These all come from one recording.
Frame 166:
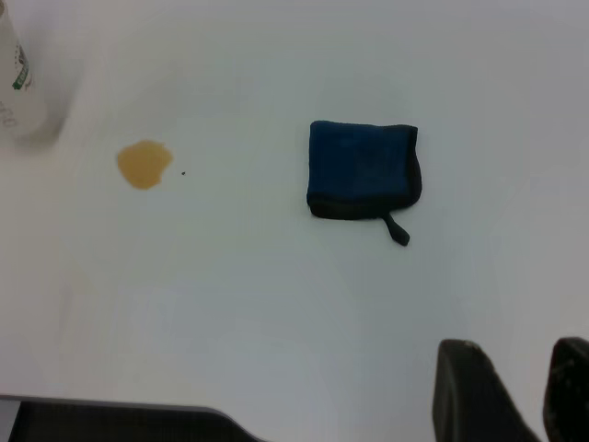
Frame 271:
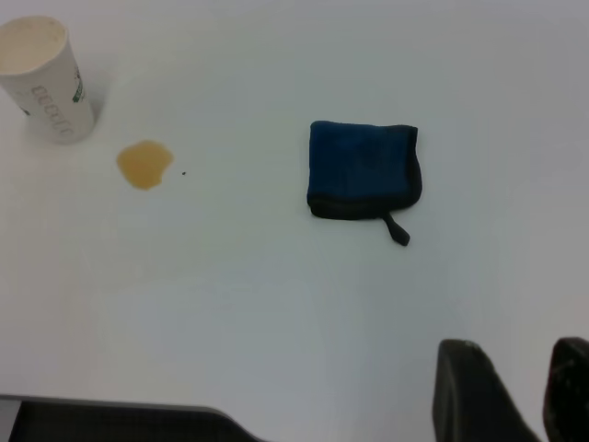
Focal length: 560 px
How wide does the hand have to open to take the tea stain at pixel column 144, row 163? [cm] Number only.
5.7
